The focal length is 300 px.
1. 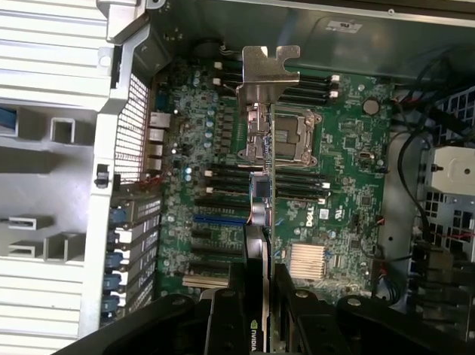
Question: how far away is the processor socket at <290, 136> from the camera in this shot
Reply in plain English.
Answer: Approximately 38.1 centimetres.

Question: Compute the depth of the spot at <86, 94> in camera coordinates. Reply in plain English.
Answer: I'd say 40.2 centimetres.

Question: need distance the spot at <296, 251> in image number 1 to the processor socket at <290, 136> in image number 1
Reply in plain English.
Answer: Straight line: 14.8 centimetres.

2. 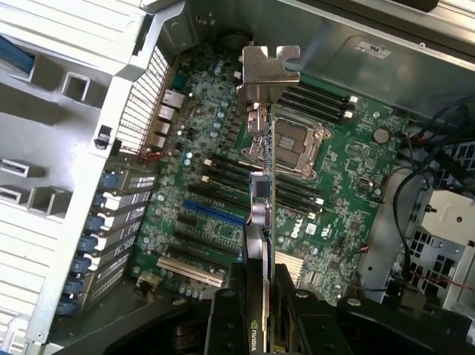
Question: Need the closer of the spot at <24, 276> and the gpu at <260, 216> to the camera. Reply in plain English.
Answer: That's the gpu at <260, 216>.

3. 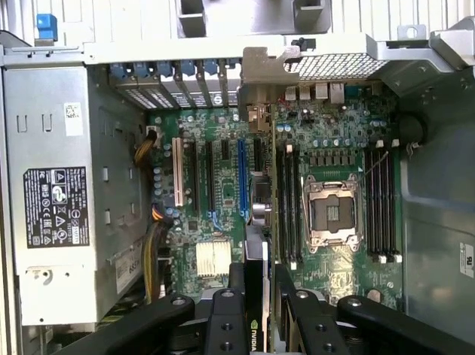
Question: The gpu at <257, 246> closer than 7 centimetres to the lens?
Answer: No.

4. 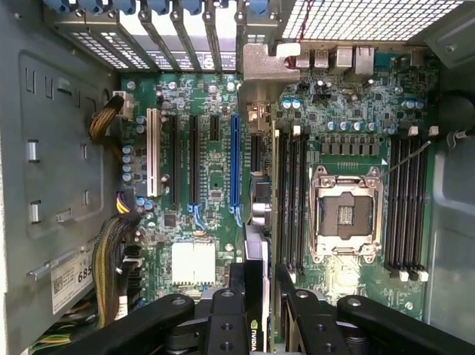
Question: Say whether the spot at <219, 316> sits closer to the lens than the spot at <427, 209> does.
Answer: Yes.

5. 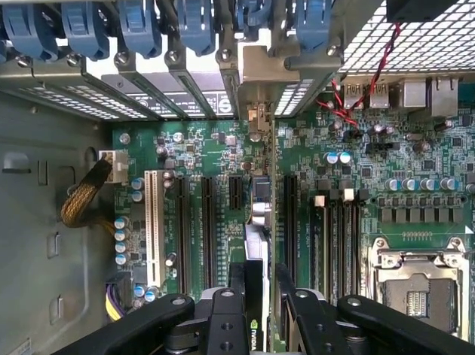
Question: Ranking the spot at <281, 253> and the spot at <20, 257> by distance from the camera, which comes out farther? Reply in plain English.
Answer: It's the spot at <281, 253>.

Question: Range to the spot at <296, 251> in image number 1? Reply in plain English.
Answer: Depth: 38.3 centimetres.

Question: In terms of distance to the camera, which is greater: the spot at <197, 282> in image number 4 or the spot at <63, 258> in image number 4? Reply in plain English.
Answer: The spot at <197, 282> in image number 4, by depth.

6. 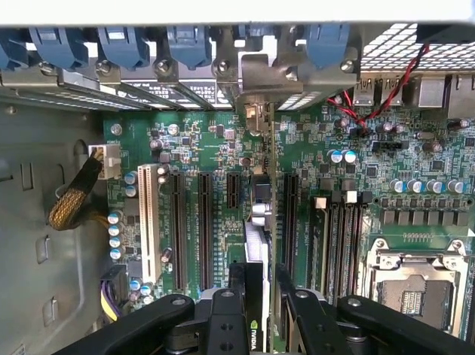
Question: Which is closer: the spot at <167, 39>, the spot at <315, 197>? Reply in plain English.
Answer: Pretty sure it's the spot at <167, 39>.

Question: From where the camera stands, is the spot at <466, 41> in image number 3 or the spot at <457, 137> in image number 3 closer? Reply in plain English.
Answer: The spot at <466, 41> in image number 3 is the nearer one.

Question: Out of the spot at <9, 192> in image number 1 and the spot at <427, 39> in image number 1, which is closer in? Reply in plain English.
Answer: That's the spot at <427, 39> in image number 1.

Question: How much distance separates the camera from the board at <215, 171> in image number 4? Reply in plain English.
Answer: The camera is 30.3 centimetres from the board at <215, 171> in image number 4.

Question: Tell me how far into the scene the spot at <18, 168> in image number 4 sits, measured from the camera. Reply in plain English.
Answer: About 17.0 centimetres.

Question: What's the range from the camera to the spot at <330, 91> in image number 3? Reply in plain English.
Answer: 35.6 centimetres, roughly.

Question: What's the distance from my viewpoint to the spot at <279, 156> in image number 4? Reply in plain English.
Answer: 30.0 centimetres.

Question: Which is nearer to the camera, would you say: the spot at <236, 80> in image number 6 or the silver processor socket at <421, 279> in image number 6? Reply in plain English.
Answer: That's the spot at <236, 80> in image number 6.

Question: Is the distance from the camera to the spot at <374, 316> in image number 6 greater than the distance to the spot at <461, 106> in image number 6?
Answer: No.

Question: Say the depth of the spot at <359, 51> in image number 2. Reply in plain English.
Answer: 28.7 centimetres, roughly.

